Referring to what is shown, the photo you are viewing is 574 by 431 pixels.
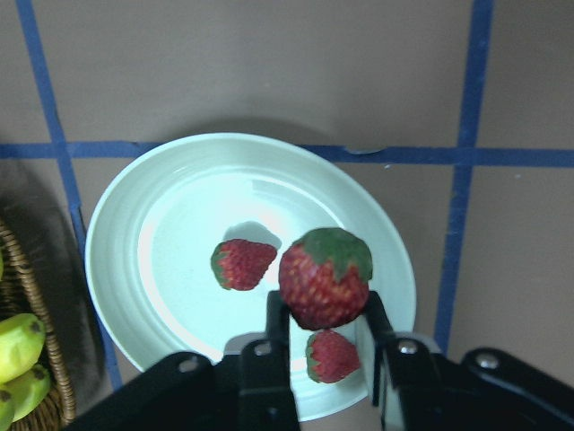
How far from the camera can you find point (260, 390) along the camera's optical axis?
0.09 metres

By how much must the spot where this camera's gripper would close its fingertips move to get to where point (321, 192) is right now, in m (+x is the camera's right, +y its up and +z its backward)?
(0.003, 0.050, -0.063)

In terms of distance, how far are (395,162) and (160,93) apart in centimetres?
13.2

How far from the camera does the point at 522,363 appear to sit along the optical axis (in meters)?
0.10

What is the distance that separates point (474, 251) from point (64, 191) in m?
0.25

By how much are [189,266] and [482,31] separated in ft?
0.66

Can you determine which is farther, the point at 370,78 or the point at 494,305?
the point at 494,305

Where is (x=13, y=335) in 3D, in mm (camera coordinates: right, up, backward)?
(-155, -67, -231)

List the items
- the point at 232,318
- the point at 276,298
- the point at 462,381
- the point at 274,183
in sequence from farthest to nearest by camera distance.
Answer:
the point at 232,318
the point at 274,183
the point at 276,298
the point at 462,381

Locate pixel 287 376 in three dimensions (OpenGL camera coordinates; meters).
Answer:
(-0.002, -0.038, -0.099)

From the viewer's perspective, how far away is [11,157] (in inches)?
9.98

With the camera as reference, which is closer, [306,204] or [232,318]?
[306,204]

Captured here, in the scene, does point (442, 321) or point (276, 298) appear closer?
point (276, 298)

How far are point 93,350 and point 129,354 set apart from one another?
0.06 metres

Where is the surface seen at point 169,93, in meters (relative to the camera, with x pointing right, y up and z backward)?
(-0.067, 0.065, -0.226)

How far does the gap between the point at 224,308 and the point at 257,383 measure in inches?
7.09

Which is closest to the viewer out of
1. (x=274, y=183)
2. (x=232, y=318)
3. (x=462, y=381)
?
(x=462, y=381)

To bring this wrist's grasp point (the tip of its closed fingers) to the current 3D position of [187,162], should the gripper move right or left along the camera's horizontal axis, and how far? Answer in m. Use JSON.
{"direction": "left", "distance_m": 0.068}

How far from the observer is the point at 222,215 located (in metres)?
0.24

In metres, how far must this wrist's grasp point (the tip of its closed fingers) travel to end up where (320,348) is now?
0.10

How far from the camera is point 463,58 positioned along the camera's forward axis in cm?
19.9

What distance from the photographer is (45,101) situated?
0.778 ft

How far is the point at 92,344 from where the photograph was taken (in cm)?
30.4

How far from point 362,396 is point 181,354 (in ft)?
0.58

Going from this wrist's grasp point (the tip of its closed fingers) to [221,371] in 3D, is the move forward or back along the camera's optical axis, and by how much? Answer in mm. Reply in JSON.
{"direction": "back", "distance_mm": 53}

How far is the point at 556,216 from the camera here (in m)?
0.22

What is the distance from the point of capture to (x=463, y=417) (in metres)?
0.08
